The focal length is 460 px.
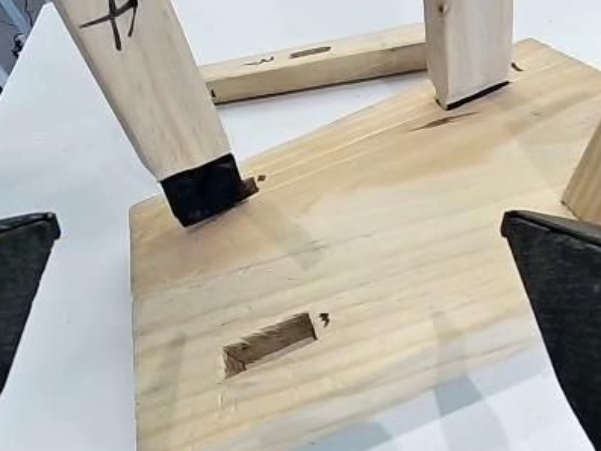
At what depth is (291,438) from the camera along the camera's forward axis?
159mm

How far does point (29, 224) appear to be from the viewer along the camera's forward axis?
0.087 meters

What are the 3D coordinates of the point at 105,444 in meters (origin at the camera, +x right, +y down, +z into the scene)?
(-0.079, 0.088, 0.186)

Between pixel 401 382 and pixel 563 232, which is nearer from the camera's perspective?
pixel 563 232

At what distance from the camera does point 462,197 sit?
0.193 metres

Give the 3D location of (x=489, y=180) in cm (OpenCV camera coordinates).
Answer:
(7.8, -1.9, 19.6)

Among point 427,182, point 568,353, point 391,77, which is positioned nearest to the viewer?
point 568,353

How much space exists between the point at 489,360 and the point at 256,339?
81 millimetres

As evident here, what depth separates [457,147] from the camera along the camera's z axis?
21.5 cm

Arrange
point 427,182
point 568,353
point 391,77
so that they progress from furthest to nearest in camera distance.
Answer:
point 391,77, point 427,182, point 568,353

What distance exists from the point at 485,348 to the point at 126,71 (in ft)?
0.533

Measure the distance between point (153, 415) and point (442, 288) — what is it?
108 mm

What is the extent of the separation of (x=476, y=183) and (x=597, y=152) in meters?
0.045

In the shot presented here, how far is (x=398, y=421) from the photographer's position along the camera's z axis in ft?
0.539

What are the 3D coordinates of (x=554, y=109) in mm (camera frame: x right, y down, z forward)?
(115, -53, 216)

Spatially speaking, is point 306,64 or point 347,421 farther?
point 306,64

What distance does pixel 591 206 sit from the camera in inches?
6.61

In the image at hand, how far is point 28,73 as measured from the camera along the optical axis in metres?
0.517

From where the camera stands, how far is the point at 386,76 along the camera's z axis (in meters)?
0.315

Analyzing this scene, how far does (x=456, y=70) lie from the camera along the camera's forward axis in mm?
225

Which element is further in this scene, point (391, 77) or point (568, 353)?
point (391, 77)

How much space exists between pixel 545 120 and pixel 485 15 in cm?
5.5

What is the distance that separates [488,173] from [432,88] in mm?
75
